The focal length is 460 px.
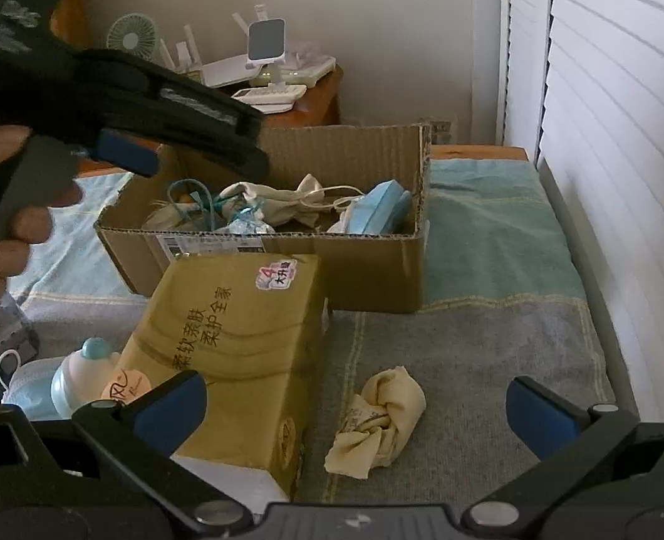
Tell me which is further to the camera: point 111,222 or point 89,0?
point 89,0

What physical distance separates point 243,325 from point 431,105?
86.9cm

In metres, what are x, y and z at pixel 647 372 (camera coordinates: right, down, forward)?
(0.178, 0.059, 0.216)

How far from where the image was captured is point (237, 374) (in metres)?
0.203

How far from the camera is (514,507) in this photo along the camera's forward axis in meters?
0.054

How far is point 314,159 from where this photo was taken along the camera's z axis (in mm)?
380

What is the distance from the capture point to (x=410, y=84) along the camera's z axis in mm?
934

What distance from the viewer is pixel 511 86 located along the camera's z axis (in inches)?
30.59

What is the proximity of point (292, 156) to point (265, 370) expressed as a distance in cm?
22.7

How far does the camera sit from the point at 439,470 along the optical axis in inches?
8.27

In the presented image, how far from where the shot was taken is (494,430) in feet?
0.719

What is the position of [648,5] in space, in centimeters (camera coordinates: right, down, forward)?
(17.5, -15.0, 18.6)

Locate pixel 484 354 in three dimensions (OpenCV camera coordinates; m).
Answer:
(0.087, 0.049, 0.256)

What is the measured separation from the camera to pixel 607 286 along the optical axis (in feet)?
0.928

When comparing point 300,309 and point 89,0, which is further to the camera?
point 89,0

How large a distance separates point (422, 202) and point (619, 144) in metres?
0.140

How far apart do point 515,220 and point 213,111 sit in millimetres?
261

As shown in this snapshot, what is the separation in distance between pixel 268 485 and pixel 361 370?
103 millimetres

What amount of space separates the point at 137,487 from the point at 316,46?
0.908 m

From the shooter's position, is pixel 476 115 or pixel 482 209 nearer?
pixel 482 209

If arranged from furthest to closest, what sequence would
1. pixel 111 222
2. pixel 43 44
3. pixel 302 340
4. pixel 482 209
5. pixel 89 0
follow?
pixel 89 0 → pixel 482 209 → pixel 111 222 → pixel 302 340 → pixel 43 44

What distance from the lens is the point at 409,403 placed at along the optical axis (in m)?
0.220

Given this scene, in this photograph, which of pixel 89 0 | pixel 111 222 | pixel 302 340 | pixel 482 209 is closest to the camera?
pixel 302 340
